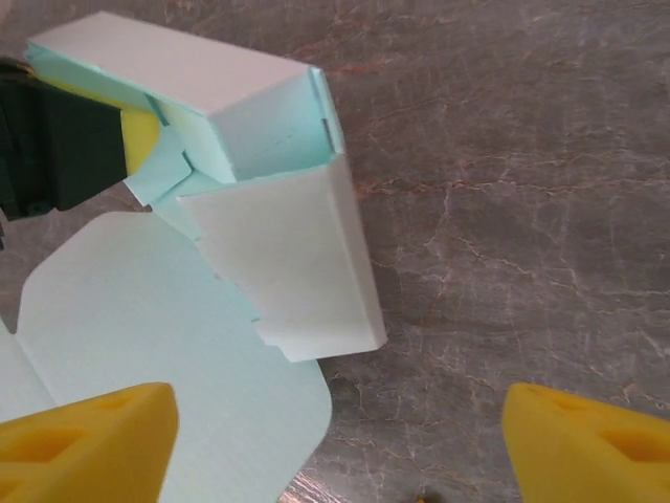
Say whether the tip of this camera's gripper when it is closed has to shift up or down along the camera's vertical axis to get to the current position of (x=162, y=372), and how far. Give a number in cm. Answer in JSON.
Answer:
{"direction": "down", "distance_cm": 2.6}

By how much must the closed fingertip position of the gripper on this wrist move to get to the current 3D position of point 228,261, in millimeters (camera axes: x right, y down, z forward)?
(-33, -31, 28)

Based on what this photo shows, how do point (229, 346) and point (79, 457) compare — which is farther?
point (229, 346)

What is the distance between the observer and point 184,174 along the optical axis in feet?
0.873

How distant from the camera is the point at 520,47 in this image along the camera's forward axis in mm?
272

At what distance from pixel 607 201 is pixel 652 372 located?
9.4 centimetres

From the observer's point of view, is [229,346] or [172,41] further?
[229,346]

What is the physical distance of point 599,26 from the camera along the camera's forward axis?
25.7 cm

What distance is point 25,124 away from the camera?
17.8 cm

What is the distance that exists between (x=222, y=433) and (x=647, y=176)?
0.260 metres

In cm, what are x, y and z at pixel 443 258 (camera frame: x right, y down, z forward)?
(6.6, 0.6, 25.8)

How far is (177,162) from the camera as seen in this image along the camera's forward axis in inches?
10.20

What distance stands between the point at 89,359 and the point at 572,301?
263mm

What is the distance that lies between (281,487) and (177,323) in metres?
0.100

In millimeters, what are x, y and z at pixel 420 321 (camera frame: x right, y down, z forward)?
(50, 45, 254)

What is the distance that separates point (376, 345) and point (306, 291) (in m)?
0.049

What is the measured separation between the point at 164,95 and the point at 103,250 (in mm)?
172

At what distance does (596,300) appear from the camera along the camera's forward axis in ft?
0.735

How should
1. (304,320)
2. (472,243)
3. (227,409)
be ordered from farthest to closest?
(472,243), (227,409), (304,320)

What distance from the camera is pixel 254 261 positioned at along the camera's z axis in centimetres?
12.2

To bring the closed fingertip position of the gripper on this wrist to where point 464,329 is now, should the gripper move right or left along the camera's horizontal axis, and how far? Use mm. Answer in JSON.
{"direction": "right", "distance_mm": 74}

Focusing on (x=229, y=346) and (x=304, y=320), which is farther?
(x=229, y=346)

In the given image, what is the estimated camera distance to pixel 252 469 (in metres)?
0.163

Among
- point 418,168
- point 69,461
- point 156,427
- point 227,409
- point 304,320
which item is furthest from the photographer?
point 418,168

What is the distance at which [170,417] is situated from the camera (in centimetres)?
9.2

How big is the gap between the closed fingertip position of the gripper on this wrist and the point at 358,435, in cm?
17.7

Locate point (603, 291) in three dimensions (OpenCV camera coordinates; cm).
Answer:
(14.6, 2.4, 22.4)
